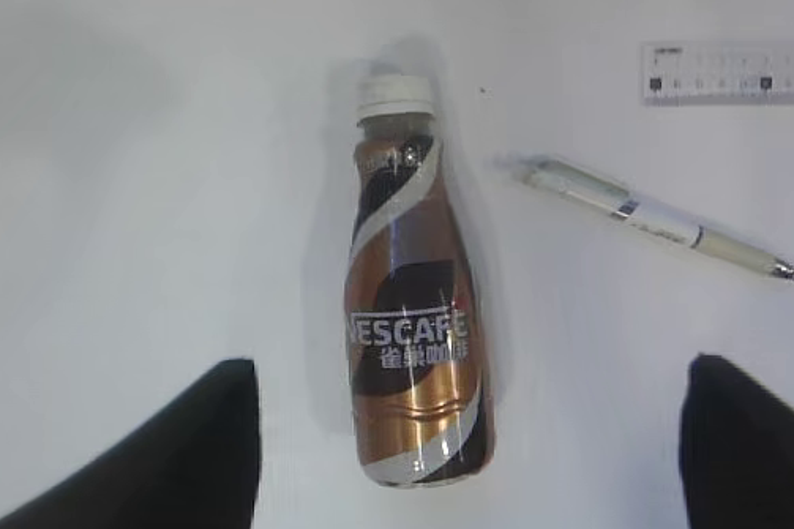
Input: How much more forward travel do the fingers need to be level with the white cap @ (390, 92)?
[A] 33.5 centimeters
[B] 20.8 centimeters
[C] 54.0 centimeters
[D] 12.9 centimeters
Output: [B]
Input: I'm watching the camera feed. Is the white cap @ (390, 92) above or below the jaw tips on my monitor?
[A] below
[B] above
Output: [B]
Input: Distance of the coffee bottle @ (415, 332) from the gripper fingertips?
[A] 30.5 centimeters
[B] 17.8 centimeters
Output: [B]
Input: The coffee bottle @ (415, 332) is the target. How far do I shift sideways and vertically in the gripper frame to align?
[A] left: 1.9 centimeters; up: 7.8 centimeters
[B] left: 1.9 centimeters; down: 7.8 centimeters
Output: [B]
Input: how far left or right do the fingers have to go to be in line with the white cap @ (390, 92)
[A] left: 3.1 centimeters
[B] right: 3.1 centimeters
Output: [A]
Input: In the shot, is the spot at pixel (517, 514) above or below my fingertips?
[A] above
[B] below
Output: [B]
